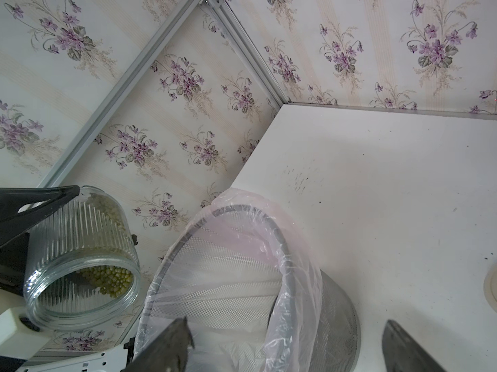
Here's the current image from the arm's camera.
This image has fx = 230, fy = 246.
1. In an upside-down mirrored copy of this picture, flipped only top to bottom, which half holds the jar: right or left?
left
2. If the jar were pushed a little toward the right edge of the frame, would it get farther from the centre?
no
